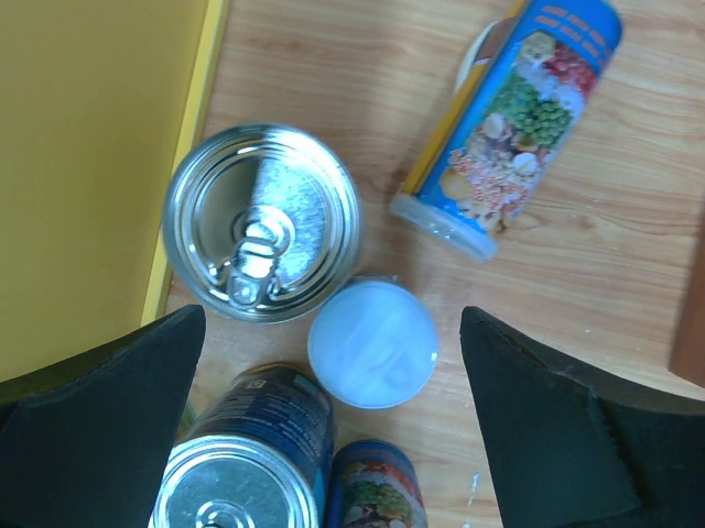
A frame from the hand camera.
Q1. Hey, is the silver-topped can at pixel (262, 217) off to the left of your fingertips? True or false?
A1. True.

Q2. Image-space vertical direction of the dark blue-labelled can at pixel (372, 492) relative to the silver-topped can at pixel (262, 217): up or down?
A2. Down.

Q3. Does the dark blue-labelled can at pixel (372, 492) sit right of your fingertips? True or false?
A3. True.

Q4. Quick check: if the gripper pushes 21 mm straight ahead, do the fingertips stop short of the silver-topped can at pixel (262, 217)? True or false?
A4. True.

